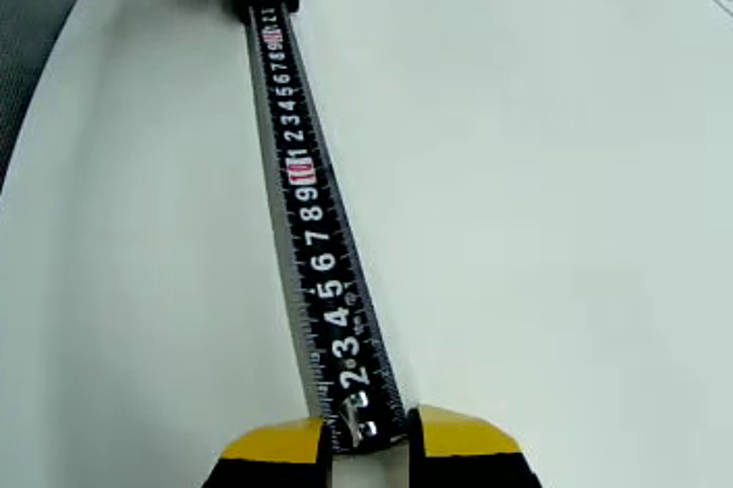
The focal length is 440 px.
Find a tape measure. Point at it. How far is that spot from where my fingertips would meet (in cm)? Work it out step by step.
Where the fingertips would meet: pixel (370, 410), depth ≈ 12.5 cm
Tape measure: pixel (351, 389), depth ≈ 12.0 cm
Forward = object depth − fingertip depth = 12.0 − 12.5 = -0.5 cm
Right of the fingertips ≈ -0.6 cm
Down from the fingertips ≈ -0.9 cm
Distance = √(forward² + right² + down²) = √((-0.5)² + (-0.6)² + (-0.9)²) = 1.2 cm
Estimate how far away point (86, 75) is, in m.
0.24
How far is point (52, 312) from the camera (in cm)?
15.0
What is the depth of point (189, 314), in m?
0.15
